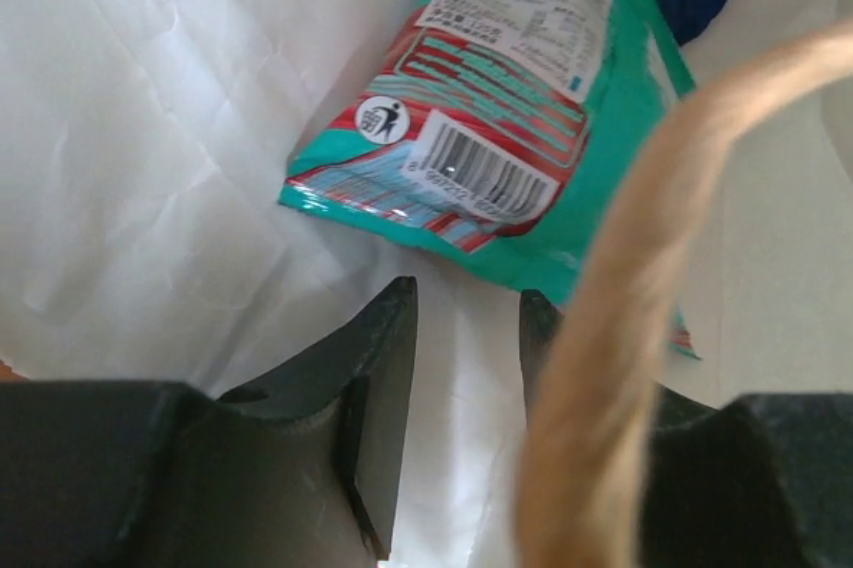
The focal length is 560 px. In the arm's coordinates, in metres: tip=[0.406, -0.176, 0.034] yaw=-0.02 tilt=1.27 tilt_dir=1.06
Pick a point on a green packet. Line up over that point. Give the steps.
Green packet: at (509, 108)
Where the gripper would land: (400, 296)
Offset right in the picture ≈ -0.006 m (as if seen from straight overhead; perspective puts the point's pixel right of the landing spot)
Offset up in the picture ≈ 0.047 m
Picture right, in the arm's axes = (cos(yaw), sin(yaw)) = (cos(-0.02), sin(-0.02)) = (1.000, -0.020)
Picture up, in the arm's axes = (-sin(yaw), cos(yaw)) = (0.020, 1.000)
Move = offset right × picture right + offset up × picture up = -0.006 × (1.000, -0.020) + 0.047 × (0.020, 1.000) = (-0.005, 0.047) m
Goal = tip + move = (0.406, -0.176) + (-0.005, 0.047) = (0.401, -0.129) m
Distance to move = √((-0.005)² + 0.047²) = 0.047 m
Lined up already (within 0.02 m)? 0.047 ≥ 0.02, so no
